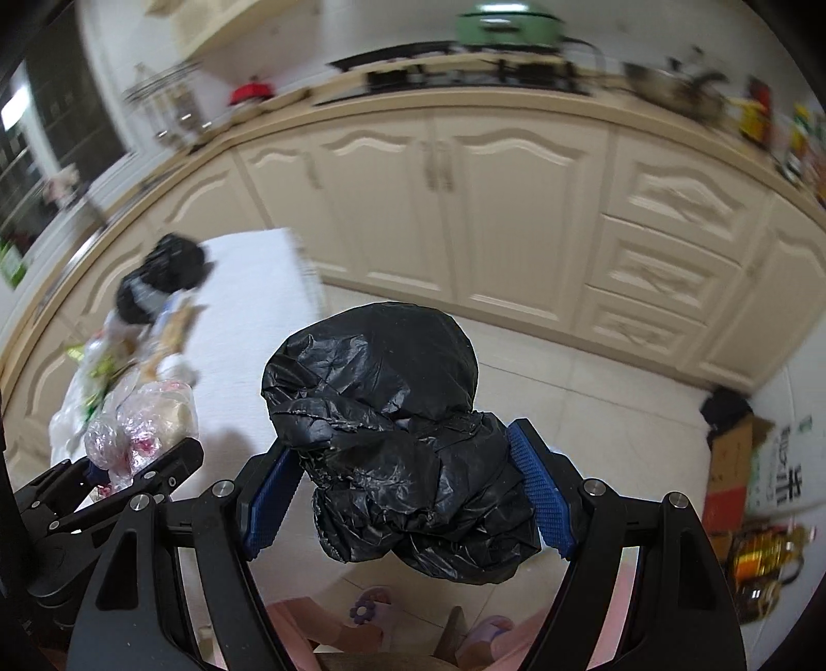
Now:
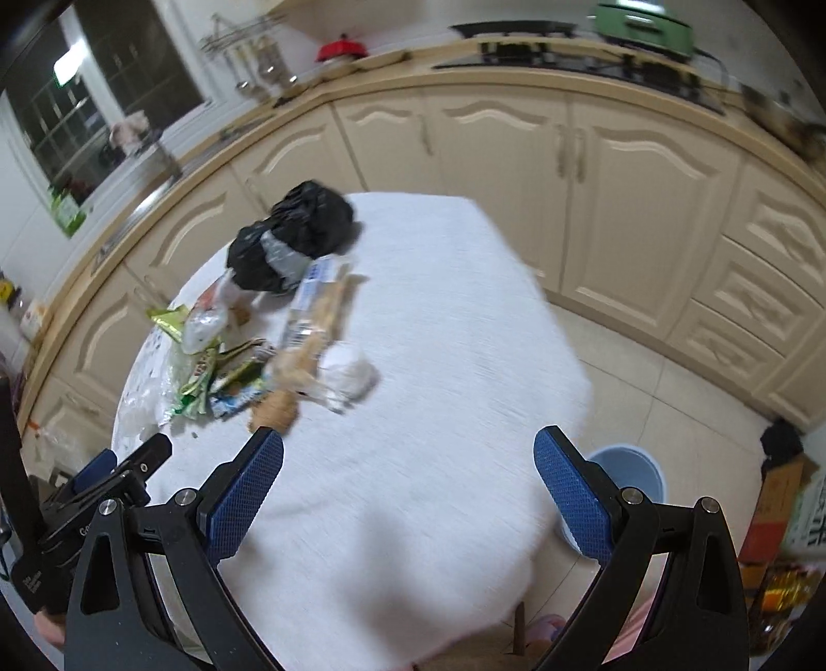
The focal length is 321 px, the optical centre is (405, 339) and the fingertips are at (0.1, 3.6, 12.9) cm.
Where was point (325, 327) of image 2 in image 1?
[168, 346]
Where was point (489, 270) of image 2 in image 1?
[280, 285]
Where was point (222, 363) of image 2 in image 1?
[112, 380]
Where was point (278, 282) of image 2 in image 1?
[147, 316]
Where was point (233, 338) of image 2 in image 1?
[123, 364]
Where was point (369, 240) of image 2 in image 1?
[217, 275]
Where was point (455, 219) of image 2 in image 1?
[273, 248]
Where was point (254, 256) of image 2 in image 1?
[128, 298]
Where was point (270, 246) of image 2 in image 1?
[137, 290]
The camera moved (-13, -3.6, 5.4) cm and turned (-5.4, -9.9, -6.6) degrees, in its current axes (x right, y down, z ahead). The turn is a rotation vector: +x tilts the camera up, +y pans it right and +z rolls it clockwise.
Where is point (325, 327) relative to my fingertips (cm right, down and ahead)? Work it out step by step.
Same point in image 1: (168, 346)
Lens distortion: too large to triangulate
Estimated depth ≈ 24.6 cm
Right of the camera ≈ -6.3 cm
Down from the camera ≈ -0.9 cm
Offset = (right, down, depth) − fingertips = (-6.3, -0.9, 24.6) − (0.1, 3.6, 12.9) = (-6.4, -4.5, 11.7) cm
If I closed now, would that point be between the fingertips? no
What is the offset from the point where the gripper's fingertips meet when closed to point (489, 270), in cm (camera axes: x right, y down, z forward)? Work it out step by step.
Same point in image 1: (280, 285)
Lens distortion: too large to triangulate
Estimated depth ≈ 24.9 cm
Right of the camera ≈ 6.8 cm
Down from the camera ≈ -5.6 cm
Offset = (right, down, depth) − fingertips = (6.8, -5.6, 24.9) − (0.1, 3.6, 12.9) = (6.7, -9.2, 12.0) cm
If I closed now, would that point be between the fingertips? no
